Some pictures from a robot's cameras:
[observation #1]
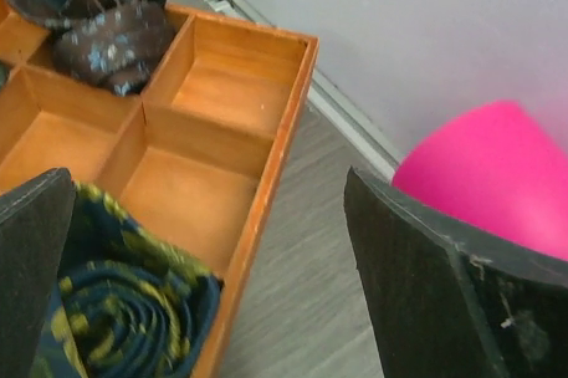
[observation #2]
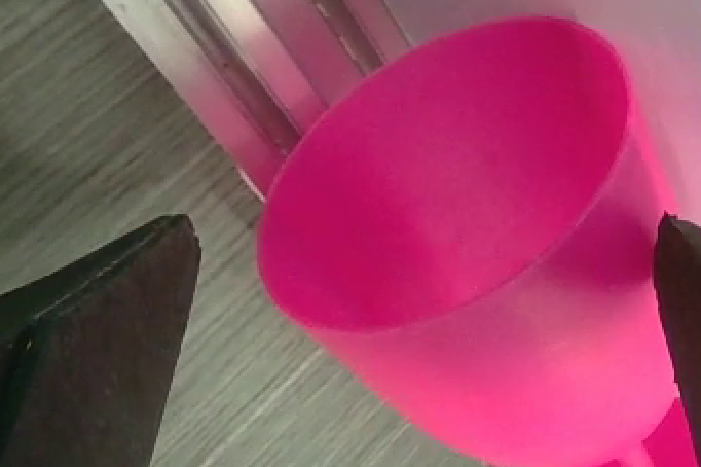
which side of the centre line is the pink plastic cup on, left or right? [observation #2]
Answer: Right.
